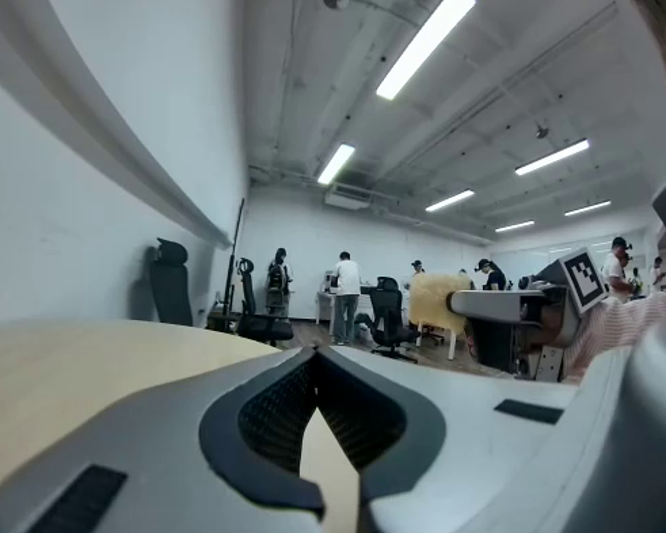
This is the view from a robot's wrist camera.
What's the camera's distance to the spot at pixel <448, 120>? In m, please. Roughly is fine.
2.3 m
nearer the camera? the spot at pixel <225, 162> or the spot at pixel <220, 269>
the spot at pixel <225, 162>
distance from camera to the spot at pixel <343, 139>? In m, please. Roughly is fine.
3.0 m
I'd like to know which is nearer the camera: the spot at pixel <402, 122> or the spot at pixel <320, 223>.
the spot at pixel <402, 122>
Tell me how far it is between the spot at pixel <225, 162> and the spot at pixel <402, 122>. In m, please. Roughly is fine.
2.5 m
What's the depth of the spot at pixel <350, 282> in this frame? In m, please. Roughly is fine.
3.3 m
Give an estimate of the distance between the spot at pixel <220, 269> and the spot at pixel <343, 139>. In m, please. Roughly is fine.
3.1 m
